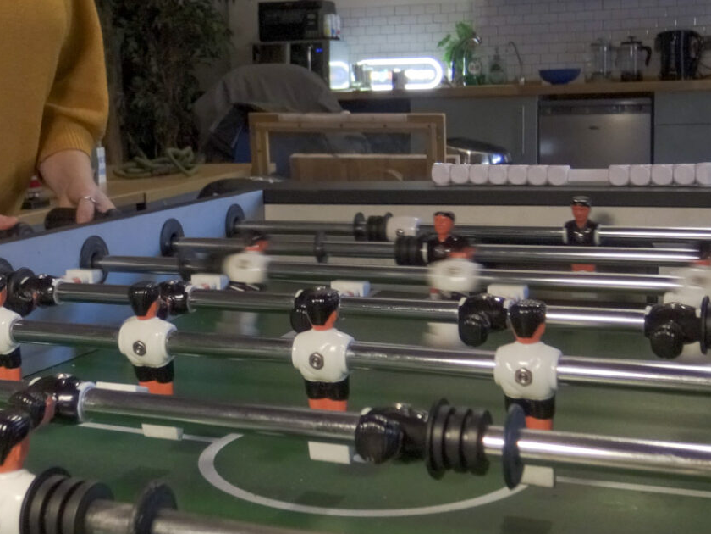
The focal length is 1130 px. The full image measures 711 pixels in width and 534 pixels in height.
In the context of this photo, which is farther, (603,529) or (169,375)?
(169,375)

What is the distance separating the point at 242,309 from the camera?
1.08m

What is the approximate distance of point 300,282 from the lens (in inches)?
58.0

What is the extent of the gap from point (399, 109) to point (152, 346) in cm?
574

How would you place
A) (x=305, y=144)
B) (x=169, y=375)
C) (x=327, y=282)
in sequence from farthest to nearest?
(x=305, y=144) → (x=327, y=282) → (x=169, y=375)

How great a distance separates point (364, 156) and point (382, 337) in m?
2.19

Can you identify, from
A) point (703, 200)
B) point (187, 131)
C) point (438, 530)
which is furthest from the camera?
point (187, 131)

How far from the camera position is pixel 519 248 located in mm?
1436

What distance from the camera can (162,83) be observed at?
654 centimetres

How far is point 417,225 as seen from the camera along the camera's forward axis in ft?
5.45

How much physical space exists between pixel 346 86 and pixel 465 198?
222 inches

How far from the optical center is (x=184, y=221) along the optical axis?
1.64 meters

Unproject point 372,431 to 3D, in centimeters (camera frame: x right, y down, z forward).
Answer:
(1, 9, 63)

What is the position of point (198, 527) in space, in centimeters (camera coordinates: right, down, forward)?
(-7, 12, 51)

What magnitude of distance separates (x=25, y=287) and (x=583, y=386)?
1.89 feet

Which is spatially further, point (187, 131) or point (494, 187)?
point (187, 131)

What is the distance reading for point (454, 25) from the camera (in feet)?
23.2

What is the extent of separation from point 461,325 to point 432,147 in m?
2.74

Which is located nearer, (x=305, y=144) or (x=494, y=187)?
(x=494, y=187)

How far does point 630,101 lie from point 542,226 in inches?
179

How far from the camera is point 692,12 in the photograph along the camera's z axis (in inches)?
264

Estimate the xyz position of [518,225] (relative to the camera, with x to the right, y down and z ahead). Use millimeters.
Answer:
(250, -66, 1810)

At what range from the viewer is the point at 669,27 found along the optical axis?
6.75m
